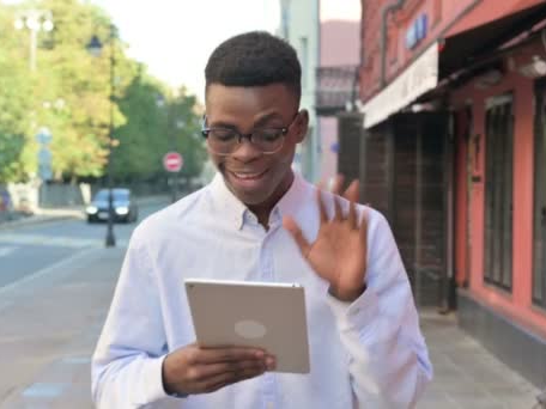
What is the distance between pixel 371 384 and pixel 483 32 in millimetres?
6232

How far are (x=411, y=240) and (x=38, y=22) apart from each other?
1931 inches

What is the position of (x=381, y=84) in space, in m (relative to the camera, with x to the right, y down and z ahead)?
(1.52, -1.69, 14.83)

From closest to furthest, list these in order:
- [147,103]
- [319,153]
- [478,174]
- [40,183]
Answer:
[478,174] < [319,153] < [40,183] < [147,103]

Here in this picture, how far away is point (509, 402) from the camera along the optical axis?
8021mm

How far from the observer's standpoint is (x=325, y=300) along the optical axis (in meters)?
2.13

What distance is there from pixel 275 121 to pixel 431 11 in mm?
11230

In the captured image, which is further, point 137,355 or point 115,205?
point 115,205

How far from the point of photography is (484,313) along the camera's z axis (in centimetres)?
1074

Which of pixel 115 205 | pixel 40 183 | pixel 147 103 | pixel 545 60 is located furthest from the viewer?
pixel 147 103

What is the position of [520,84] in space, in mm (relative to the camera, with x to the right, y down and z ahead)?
(2244, -1092, 9596)

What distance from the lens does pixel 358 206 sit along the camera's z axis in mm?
2189

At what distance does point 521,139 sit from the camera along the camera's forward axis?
9.52 m

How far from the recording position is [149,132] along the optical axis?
253 feet

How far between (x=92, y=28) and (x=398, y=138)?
50543 millimetres

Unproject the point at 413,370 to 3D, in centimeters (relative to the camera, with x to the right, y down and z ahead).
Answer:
(29, 34, 214)

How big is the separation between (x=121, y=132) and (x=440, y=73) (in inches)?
2426

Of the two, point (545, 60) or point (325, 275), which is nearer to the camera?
point (325, 275)

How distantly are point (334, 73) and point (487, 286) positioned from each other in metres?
12.0

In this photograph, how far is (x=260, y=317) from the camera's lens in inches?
77.4

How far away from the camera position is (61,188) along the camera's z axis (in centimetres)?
6821

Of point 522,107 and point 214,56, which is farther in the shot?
point 522,107

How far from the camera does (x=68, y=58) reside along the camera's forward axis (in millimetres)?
58335
